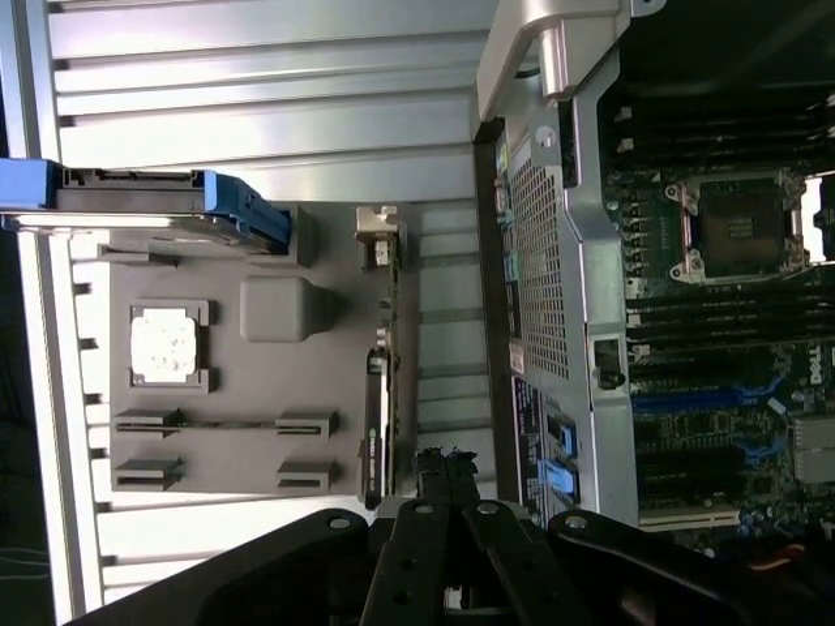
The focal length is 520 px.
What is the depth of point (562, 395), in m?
0.24
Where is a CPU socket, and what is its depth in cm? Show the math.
Position in the image: (740, 218)
Edges: (682, 230), (799, 224)
Span in pixels = sqrt((799 - 682)^2 + (230 - 224)^2) = 117 px
True span ≈ 8.0 cm
Depth = focal length * true span / span in pixels = 520 * 8.0 / 117 = 35.6 cm
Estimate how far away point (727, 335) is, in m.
0.35
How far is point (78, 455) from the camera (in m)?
0.37
